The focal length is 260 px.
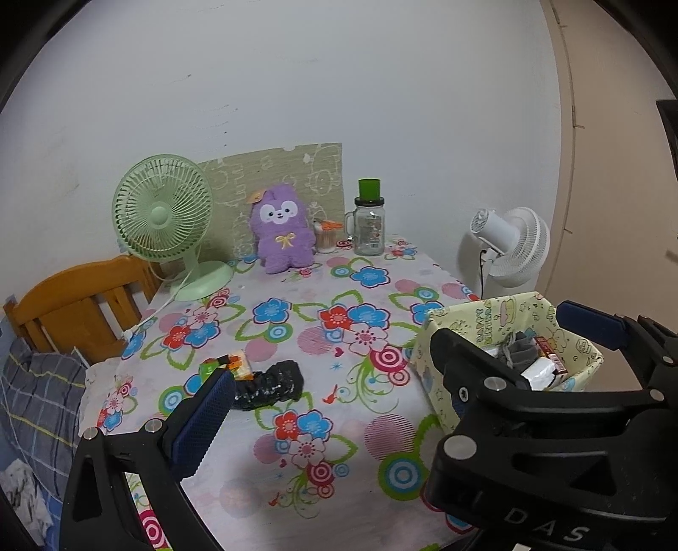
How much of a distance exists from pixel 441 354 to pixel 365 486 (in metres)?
0.20

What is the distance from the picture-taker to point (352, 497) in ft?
0.65

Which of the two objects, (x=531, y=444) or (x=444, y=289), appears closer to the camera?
(x=531, y=444)

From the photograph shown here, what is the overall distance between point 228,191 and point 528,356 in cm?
71.5

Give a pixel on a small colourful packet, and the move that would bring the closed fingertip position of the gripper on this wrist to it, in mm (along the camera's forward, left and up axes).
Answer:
(235, 363), offset (197, 144, -56)

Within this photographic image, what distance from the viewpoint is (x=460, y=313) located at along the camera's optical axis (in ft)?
0.94

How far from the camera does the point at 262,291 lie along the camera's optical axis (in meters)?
0.53

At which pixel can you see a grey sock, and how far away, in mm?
[519, 352], 271 mm

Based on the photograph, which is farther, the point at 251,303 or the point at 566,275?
the point at 566,275

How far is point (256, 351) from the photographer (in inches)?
14.99

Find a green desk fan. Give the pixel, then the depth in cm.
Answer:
(163, 221), 37.8 cm

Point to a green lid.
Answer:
(369, 188)

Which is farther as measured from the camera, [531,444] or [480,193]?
[480,193]

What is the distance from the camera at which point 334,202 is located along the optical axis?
2.281ft

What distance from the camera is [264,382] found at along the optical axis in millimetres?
296

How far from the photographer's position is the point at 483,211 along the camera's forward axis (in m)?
0.70

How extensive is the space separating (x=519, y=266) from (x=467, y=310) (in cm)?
55.8

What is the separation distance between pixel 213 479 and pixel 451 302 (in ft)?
1.53

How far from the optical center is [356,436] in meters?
0.26

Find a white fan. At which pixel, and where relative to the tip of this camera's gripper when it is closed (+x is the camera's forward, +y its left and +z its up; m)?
(511, 248), offset (0.578, -0.549, 0.190)

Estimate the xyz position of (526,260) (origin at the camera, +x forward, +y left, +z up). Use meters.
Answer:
(0.639, -0.558, 0.107)

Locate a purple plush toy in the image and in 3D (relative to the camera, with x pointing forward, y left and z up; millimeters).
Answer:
(282, 231), at (572, 136, 148)

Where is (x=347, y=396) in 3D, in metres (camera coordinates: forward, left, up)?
(0.307, -0.007, -0.124)
